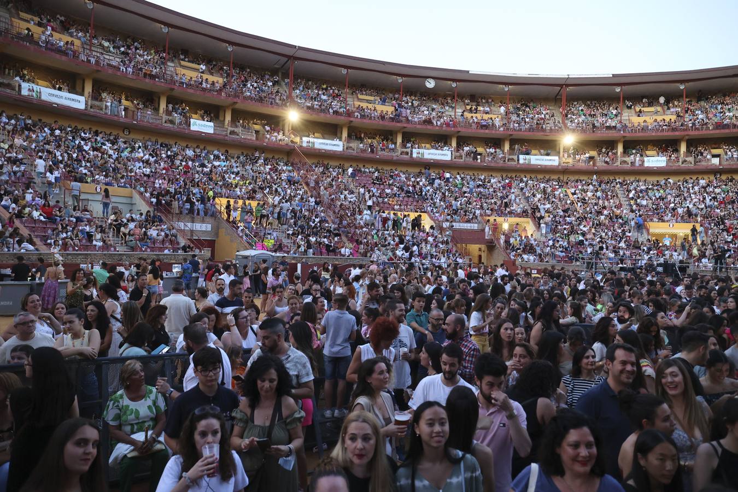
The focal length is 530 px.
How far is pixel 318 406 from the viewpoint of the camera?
294 inches

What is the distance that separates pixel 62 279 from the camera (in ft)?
47.8

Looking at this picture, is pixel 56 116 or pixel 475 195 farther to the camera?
pixel 475 195

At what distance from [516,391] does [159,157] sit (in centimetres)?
2962

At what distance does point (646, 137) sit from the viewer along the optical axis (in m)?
42.6

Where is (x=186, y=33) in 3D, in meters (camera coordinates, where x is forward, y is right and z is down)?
(35.25, -12.13, -14.17)

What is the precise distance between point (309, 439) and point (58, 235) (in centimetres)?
1748

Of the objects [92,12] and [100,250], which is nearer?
[100,250]

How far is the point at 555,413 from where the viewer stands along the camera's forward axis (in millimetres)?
3830

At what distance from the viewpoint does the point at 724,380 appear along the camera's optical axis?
15.5ft

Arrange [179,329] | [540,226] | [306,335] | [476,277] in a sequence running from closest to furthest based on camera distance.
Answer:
1. [306,335]
2. [179,329]
3. [476,277]
4. [540,226]

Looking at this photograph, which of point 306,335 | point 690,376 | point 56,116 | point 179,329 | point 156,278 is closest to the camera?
point 690,376

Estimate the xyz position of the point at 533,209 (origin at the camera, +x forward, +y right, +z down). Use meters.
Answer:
(37.34, 11.58, -2.60)

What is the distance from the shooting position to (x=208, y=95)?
34.8 m

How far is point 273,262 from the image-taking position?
20453mm

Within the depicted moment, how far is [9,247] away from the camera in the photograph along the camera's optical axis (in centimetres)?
1739

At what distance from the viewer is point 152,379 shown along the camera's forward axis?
5.10 m

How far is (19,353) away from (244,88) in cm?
3516

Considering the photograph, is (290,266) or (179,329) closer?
(179,329)

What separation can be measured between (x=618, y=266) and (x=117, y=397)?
86.8ft

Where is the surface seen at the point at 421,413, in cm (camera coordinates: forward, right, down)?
(314, 31, 99)

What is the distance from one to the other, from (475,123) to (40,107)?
99.2ft

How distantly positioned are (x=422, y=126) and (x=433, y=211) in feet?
31.1
